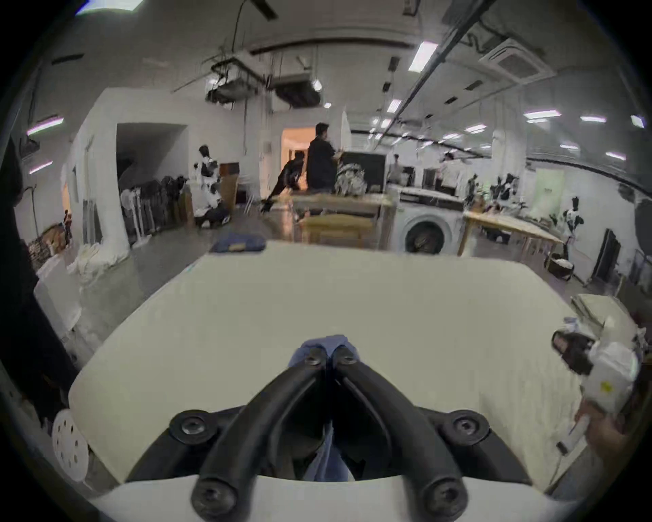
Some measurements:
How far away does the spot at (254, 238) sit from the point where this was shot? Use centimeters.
The spot at (254, 238) sits about 98.4 centimeters away.
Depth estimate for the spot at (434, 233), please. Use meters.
I'd say 1.423 meters.
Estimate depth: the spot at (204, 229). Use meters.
It's about 3.206 meters away.
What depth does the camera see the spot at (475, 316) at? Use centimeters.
52.4 centimeters.
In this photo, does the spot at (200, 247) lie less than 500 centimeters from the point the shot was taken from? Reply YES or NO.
YES
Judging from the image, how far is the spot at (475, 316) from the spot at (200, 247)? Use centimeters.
308.4 centimeters or so.
